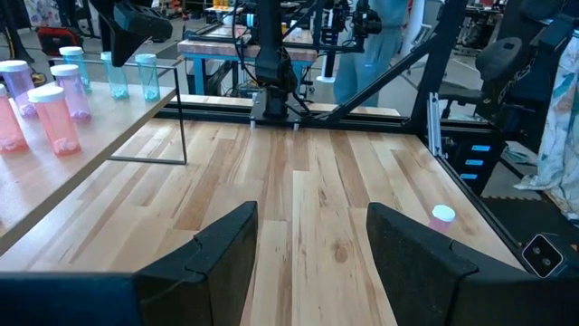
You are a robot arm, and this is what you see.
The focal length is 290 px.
[INFO] measured fingertip distance to the white-capped pink bottle located at (14, 134): 0.338 m
